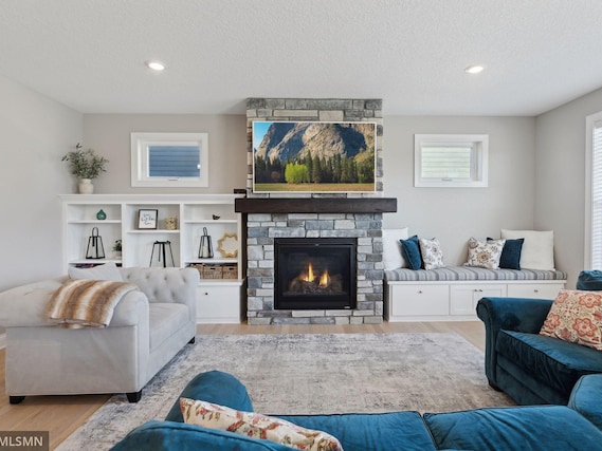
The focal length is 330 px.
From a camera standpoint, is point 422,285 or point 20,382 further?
point 422,285

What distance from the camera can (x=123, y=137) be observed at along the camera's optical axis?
4.42 metres

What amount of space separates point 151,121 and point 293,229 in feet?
7.86

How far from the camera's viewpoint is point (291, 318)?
12.7 ft

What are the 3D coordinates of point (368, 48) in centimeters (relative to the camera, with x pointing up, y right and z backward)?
(141, 54, -260)

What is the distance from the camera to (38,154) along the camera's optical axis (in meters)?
3.69

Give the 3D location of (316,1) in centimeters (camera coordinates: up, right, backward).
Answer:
(141, 10, -207)

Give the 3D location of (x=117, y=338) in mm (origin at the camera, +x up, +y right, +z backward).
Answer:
(-728, -1173, -2174)

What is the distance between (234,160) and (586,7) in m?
3.63

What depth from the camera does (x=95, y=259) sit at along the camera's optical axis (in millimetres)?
4258

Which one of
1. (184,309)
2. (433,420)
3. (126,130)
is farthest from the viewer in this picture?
(126,130)

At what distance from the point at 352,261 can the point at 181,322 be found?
6.45ft

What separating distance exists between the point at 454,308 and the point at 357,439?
10.7 ft

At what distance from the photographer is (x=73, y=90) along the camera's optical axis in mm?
3603

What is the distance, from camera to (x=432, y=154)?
175 inches

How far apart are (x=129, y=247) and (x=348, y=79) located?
327cm

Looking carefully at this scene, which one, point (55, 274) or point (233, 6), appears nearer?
point (233, 6)

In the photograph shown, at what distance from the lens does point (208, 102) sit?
12.9 ft

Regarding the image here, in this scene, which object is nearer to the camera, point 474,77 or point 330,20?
point 330,20

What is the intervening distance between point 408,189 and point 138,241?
362 cm

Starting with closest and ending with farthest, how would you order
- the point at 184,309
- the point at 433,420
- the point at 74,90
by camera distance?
1. the point at 433,420
2. the point at 184,309
3. the point at 74,90

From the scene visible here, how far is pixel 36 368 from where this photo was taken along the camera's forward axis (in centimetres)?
218

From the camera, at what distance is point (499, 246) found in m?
4.15
